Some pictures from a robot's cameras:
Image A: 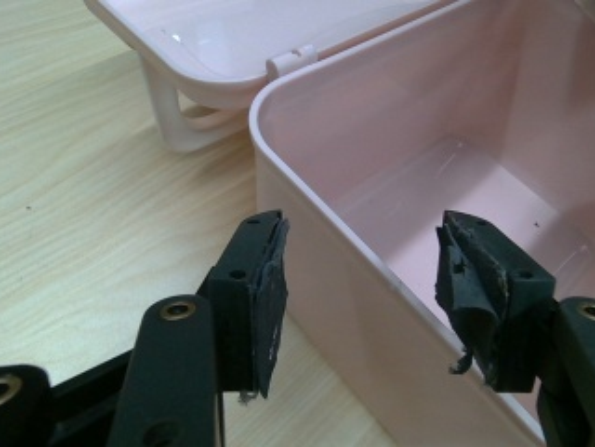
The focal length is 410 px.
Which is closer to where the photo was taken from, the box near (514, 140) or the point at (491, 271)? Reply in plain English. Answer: Between the box near (514, 140) and the point at (491, 271), the one more in the foreground is the point at (491, 271).
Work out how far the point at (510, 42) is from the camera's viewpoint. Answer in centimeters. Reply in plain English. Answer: Measured from the camera, the point at (510, 42) is 24.6 cm away.
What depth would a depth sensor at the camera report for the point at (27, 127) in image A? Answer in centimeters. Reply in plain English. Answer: The distance from the camera to the point at (27, 127) in image A is 29.2 cm.
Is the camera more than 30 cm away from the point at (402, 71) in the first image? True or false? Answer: False
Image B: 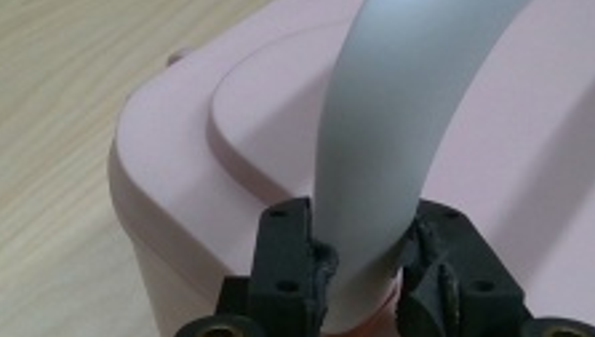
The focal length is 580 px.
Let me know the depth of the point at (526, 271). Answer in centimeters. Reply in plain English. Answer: From the look of it, the point at (526, 271) is 12.0 cm from the camera.
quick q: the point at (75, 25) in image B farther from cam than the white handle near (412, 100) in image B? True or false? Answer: True
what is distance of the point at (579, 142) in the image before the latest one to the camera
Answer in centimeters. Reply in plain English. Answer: The estimated depth of the point at (579, 142) in the image before the latest one from the camera is 25.1 cm.
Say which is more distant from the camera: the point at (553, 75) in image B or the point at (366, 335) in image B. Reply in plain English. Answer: Between the point at (553, 75) in image B and the point at (366, 335) in image B, the greater distance from the camera belongs to the point at (553, 75) in image B.
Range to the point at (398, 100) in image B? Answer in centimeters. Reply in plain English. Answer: The point at (398, 100) in image B sits 7.7 cm from the camera.
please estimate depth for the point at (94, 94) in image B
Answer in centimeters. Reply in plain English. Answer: The photo places the point at (94, 94) in image B at a depth of 33.5 cm.
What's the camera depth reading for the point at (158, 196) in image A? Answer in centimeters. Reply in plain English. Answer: The distance from the camera to the point at (158, 196) in image A comes out to 27.1 cm.
